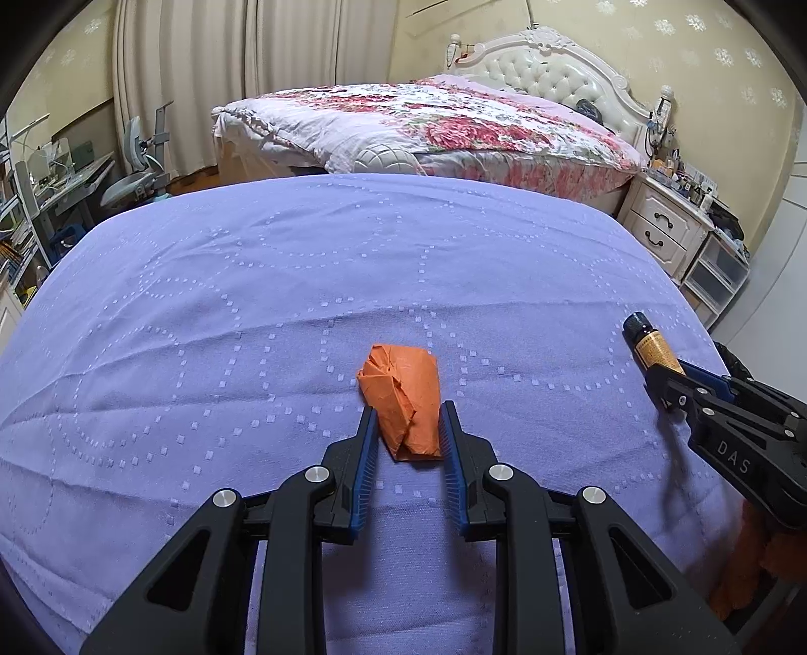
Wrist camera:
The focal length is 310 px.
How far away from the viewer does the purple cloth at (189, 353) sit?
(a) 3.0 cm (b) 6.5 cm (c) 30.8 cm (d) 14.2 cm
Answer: (d) 14.2 cm
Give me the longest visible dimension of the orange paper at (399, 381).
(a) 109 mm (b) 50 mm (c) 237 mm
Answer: (b) 50 mm
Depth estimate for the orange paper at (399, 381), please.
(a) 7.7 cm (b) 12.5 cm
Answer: (b) 12.5 cm
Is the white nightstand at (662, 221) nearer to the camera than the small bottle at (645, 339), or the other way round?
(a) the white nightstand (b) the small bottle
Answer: (b) the small bottle
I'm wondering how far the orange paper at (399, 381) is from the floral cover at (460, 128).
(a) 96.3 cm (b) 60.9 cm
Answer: (b) 60.9 cm
